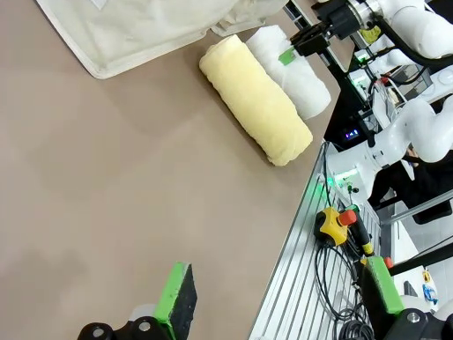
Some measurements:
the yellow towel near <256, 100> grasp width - 8 centimeters
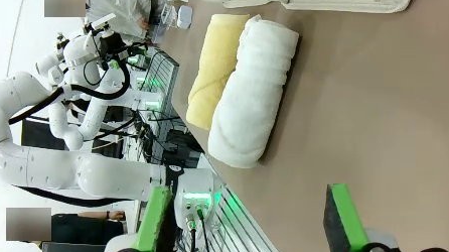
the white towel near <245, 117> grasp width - 8 centimeters
